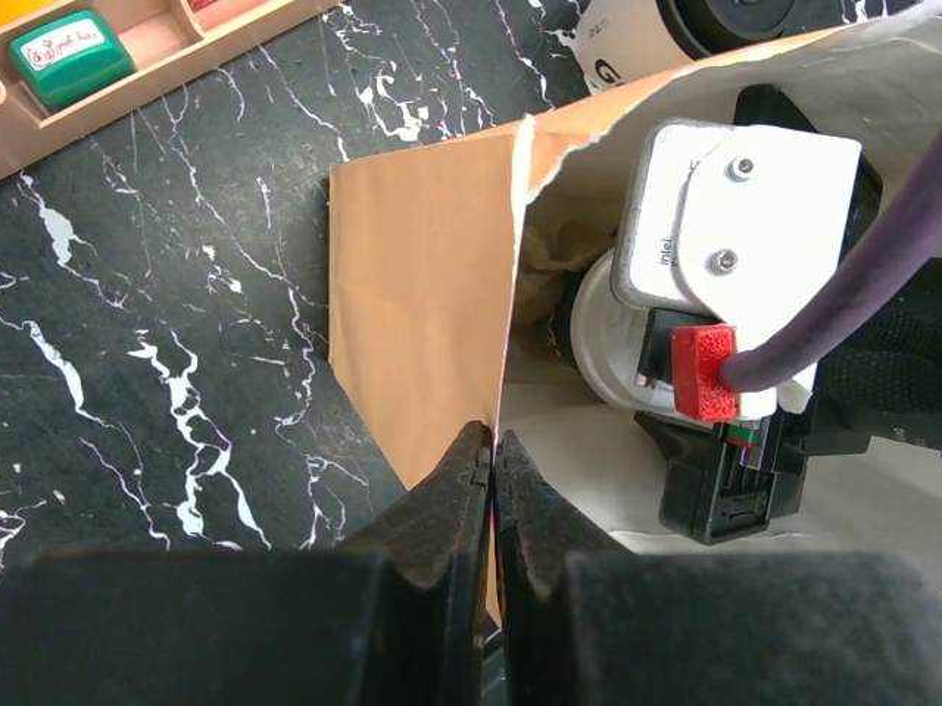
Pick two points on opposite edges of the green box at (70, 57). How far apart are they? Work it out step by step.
Physical size ~ 4.0 cm
Edge pixels: (25, 81), (116, 35)
Size in the image = sqrt((116 - 25)**2 + (81 - 35)**2) = 102 px
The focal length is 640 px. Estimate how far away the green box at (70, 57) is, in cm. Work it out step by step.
Depth = focal length * physical size / size in the image = 640 * 4.0 / 102 = 25.1 cm
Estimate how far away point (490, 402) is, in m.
0.128
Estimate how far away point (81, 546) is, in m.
0.332
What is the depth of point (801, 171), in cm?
12.6
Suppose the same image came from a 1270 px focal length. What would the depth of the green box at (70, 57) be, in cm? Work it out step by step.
Depth = focal length * physical size / size in the image = 1270 * 4.0 / 102 = 49.8 cm
